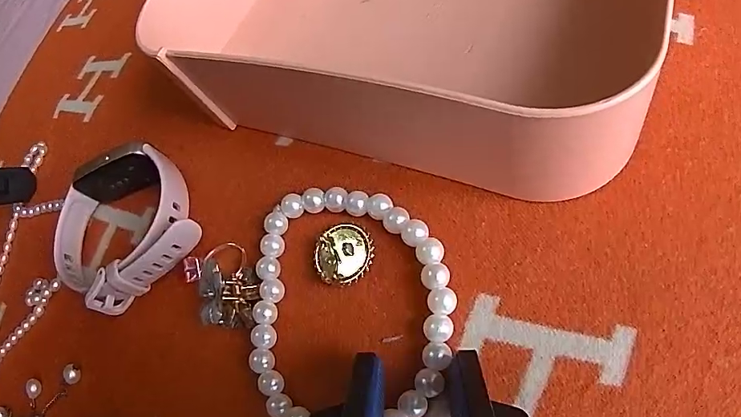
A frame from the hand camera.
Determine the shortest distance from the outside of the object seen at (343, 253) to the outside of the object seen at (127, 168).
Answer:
43 mm
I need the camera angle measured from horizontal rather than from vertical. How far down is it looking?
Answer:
60°
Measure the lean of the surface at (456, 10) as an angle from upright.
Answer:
90°
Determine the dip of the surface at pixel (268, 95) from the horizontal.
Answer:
90°
